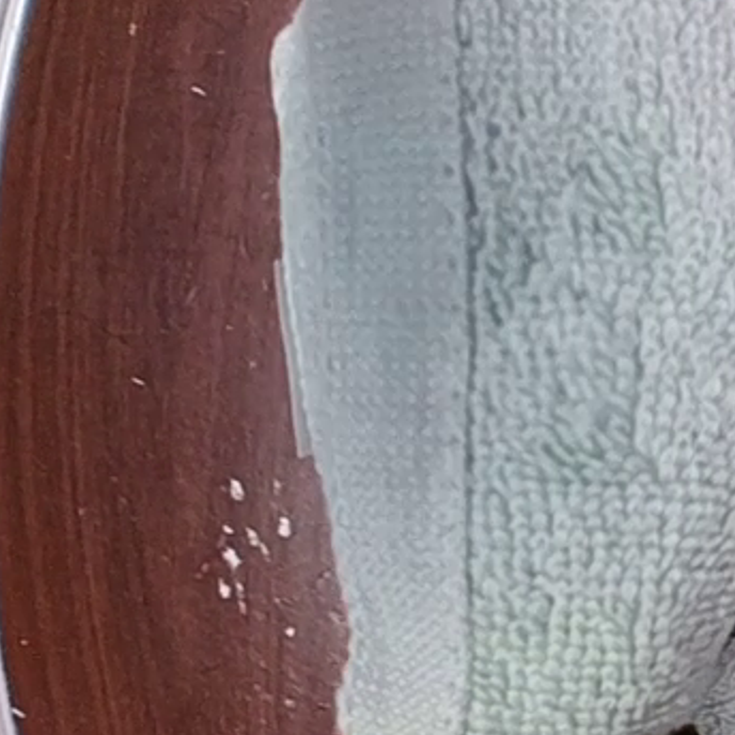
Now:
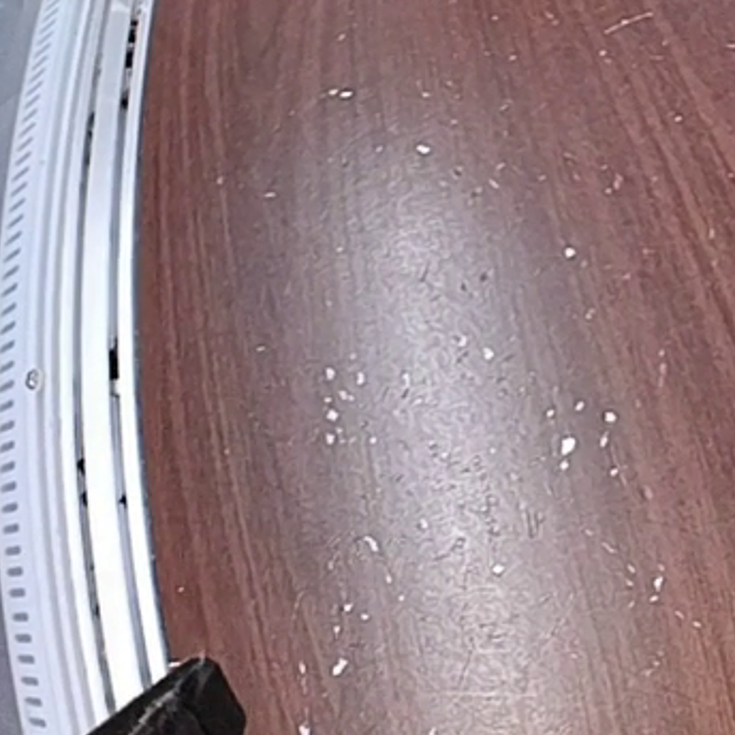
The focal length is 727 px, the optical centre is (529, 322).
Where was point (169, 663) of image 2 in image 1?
[14, 706]
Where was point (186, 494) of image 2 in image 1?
[31, 533]
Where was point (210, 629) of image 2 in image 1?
[58, 706]
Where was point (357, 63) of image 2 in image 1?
out of view
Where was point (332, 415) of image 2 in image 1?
[229, 558]
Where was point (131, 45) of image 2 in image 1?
out of view
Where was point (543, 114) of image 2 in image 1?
out of view
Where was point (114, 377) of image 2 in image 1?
out of view
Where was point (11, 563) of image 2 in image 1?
out of view
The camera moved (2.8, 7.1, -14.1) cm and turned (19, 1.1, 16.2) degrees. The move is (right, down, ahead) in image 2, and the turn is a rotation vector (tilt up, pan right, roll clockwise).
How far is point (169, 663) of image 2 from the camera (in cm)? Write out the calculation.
Match in image 1: (14, 706)
Lens distortion: too large to triangulate
Depth by eye ≈ 25.0 cm
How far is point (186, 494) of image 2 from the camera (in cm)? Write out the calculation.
Match in image 1: (31, 533)
Lens distortion: too large to triangulate
Depth by eye ≈ 26.4 cm
